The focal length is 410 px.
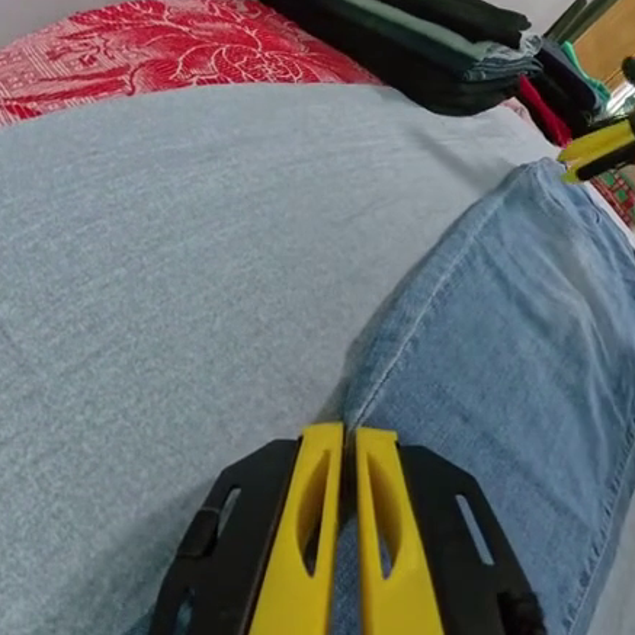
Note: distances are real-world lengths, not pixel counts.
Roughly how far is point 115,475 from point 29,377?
48 mm

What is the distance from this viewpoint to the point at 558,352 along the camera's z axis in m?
0.277

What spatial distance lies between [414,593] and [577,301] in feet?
1.224

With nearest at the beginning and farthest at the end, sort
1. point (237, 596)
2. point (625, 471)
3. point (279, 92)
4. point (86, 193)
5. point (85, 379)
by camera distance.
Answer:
1. point (237, 596)
2. point (85, 379)
3. point (86, 193)
4. point (625, 471)
5. point (279, 92)

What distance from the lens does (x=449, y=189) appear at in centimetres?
35.8

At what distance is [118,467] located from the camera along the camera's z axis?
0.393ft

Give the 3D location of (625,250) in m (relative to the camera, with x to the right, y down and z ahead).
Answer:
(0.508, -0.147, 0.587)

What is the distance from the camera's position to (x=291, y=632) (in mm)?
55

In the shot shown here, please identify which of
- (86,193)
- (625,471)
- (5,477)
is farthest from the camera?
(625,471)

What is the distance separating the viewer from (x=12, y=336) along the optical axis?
130 millimetres

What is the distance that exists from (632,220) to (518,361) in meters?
2.660

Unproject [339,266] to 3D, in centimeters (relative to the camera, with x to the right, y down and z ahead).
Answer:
(1.2, -2.8, 22.4)

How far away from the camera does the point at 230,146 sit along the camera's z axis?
0.252 metres

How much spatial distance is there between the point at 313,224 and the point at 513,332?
5.96 inches

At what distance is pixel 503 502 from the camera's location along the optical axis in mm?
177

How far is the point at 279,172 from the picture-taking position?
256mm

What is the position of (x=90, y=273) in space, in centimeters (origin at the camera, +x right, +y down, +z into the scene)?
(-9.3, -2.3, 15.9)

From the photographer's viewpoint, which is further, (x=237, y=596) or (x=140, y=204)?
(x=140, y=204)

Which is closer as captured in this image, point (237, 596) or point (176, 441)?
point (237, 596)

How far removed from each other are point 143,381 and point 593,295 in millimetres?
449

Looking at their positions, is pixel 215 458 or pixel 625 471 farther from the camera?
pixel 625 471

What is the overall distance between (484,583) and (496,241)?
316 millimetres

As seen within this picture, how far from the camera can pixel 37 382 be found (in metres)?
0.124
